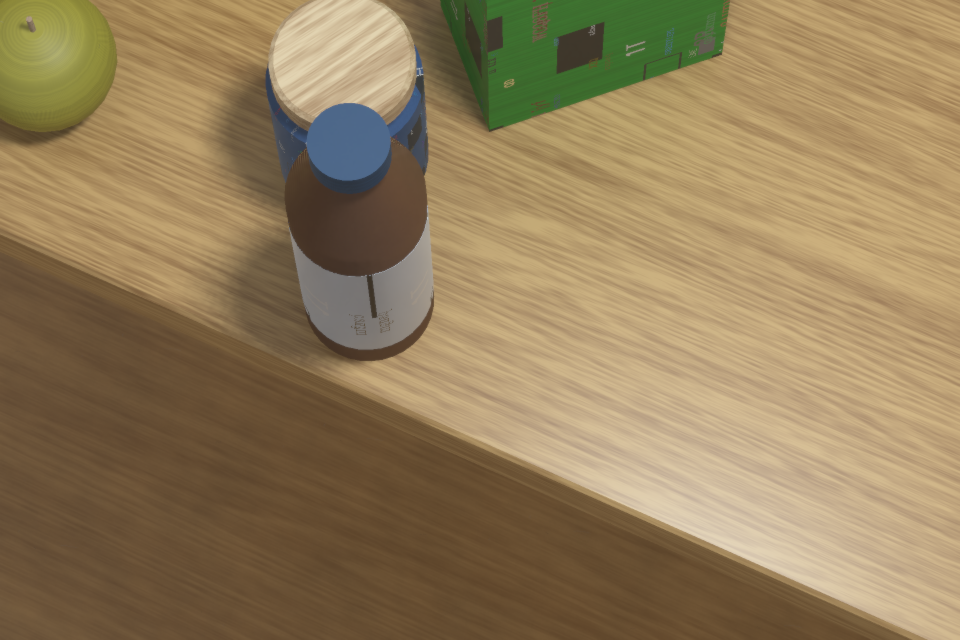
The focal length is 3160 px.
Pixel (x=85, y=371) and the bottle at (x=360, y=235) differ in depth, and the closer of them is the bottle at (x=360, y=235).
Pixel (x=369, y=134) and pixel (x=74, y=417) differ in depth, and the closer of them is pixel (x=369, y=134).
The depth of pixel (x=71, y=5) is 1.28 m.
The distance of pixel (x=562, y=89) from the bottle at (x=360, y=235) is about 0.17 m.
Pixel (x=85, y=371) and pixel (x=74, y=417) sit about 0.03 m from each other.
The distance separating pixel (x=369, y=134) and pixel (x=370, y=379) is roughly 0.17 m.
